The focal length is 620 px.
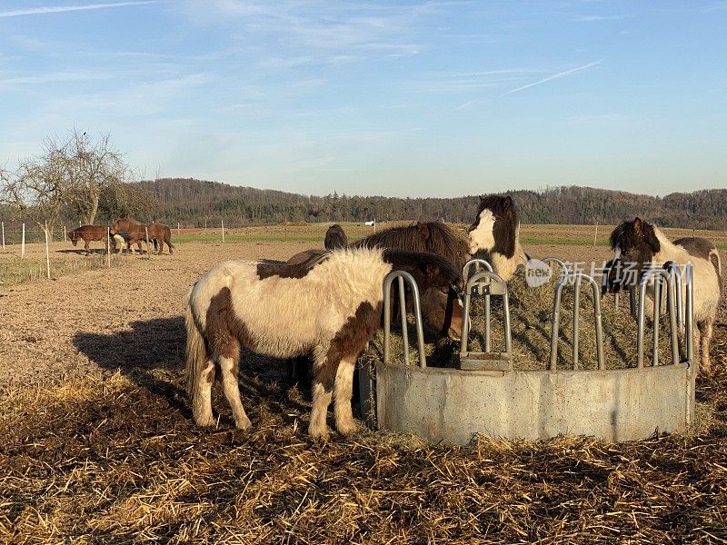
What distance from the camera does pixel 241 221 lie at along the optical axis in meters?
79.9

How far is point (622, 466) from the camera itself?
440 cm

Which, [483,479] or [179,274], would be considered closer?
[483,479]

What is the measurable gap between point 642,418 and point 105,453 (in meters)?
4.30

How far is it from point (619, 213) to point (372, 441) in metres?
78.2

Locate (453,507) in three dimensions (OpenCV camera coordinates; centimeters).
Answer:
(56, 146, 382)

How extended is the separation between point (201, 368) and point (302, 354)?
3.20 feet

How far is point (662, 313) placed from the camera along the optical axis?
7129 mm

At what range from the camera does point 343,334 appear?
5281 millimetres

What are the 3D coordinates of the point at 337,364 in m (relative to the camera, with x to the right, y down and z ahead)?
(-0.22, 0.80, 5.32)

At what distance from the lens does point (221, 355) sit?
5.58 m

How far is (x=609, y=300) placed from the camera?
762cm

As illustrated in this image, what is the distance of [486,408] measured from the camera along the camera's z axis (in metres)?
4.87

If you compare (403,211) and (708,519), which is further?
(403,211)

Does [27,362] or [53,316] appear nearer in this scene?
[27,362]

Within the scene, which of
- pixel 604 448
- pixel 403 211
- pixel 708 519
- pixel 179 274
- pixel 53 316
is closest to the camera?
pixel 708 519

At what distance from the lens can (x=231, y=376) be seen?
5.59 meters

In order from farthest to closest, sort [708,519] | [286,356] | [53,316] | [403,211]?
[403,211], [53,316], [286,356], [708,519]

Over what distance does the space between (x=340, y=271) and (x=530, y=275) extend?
2.41 m

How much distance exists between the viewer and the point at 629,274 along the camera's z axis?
22.3ft

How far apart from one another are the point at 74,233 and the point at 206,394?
102 feet

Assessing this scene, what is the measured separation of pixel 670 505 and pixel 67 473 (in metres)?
4.10

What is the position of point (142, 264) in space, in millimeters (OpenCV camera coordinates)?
(-9085, -317, 25281)
